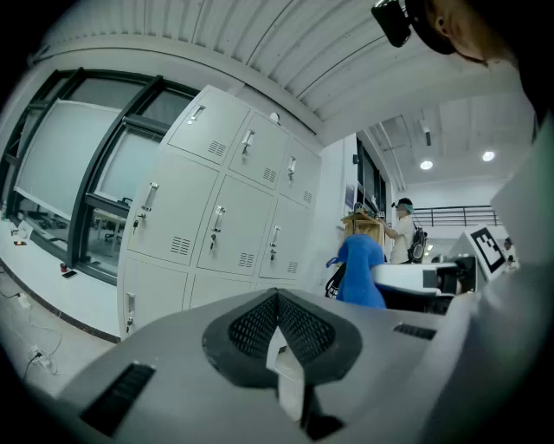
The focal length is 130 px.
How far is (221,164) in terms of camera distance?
540 mm

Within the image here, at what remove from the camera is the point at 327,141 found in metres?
1.612

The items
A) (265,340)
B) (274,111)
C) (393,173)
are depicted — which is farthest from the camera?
(393,173)

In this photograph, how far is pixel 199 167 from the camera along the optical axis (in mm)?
488

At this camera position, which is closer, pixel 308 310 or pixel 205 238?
pixel 308 310

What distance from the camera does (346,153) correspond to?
2.115m

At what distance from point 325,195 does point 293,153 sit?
1.088 meters

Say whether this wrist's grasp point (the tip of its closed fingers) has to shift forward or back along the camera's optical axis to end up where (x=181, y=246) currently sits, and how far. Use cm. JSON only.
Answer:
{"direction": "forward", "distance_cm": 33.9}

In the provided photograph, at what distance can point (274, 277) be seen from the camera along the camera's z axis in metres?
0.676

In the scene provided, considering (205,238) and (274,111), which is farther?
(274,111)

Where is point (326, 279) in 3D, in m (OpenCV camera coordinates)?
(0.712, 0.795, 1.681)

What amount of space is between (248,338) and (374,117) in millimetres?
1939

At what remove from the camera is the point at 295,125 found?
145.4 centimetres

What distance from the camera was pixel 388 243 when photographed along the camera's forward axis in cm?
144.1

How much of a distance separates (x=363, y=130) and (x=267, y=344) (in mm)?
4851

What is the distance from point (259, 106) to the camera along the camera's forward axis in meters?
1.190

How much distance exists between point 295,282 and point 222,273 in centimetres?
44.4

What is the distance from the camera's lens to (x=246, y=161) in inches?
23.82

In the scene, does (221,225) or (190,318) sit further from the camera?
(221,225)

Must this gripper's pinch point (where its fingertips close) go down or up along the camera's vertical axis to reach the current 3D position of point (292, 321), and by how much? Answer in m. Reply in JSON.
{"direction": "down", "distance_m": 0.020}

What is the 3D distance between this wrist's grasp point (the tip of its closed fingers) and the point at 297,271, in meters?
0.709

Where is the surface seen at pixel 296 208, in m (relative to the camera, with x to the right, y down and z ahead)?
(0.122, -0.086, 0.769)

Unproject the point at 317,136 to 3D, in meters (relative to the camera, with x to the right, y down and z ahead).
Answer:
(0.599, -1.254, 1.648)

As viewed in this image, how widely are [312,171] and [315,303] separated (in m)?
0.920

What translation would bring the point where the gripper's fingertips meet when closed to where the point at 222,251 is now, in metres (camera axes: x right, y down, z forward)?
(-0.239, 0.069, 0.430)

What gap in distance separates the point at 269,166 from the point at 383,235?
1.433 m

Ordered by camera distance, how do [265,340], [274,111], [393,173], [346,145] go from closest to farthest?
[265,340] < [274,111] < [346,145] < [393,173]
